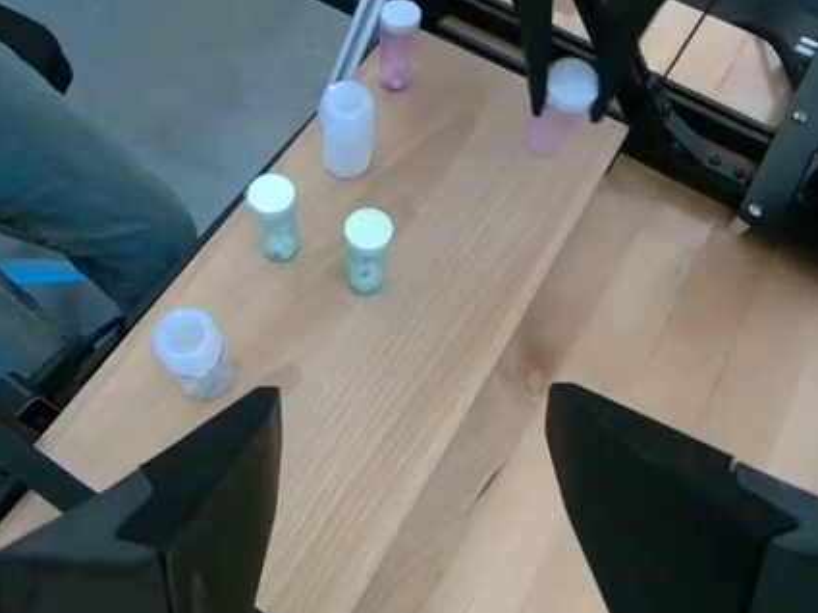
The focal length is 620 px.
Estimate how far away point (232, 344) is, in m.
0.375
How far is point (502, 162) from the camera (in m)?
0.437
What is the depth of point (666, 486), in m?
0.073
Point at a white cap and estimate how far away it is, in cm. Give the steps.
Location: (188, 344)
Edges: (165, 319), (213, 367)
Size in the image = √((213 − 165)² + (367 − 319)²) = 68 px
Actual size ≈ 3.4 cm
Depth = focal length × actual size / size in the image = 620 × 3.4 / 68 = 31.0 cm
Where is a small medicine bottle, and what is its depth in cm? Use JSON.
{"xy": [369, 224], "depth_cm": 34.0}
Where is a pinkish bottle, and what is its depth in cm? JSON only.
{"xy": [402, 14], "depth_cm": 41.0}
